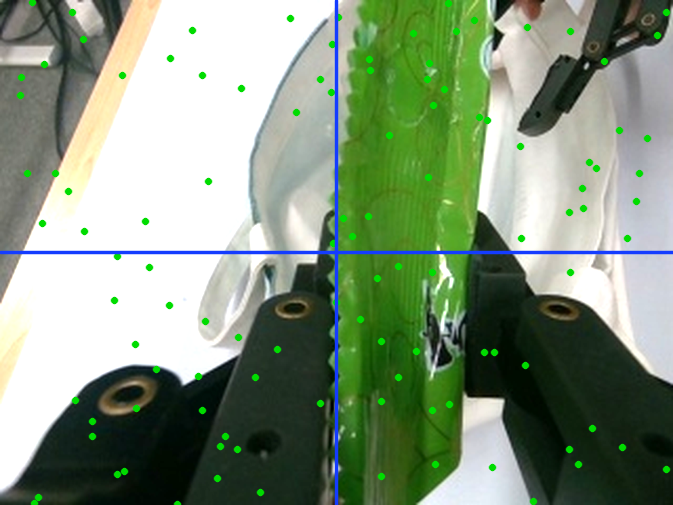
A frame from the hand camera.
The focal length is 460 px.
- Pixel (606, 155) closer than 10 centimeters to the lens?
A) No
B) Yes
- A
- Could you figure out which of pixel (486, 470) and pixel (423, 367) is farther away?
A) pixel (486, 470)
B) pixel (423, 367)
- A
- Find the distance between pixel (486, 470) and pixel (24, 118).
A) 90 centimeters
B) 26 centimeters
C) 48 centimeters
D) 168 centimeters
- D
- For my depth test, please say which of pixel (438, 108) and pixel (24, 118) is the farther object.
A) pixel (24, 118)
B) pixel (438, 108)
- A
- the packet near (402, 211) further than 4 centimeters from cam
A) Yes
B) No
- A
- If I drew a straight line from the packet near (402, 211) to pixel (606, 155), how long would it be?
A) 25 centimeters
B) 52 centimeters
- A
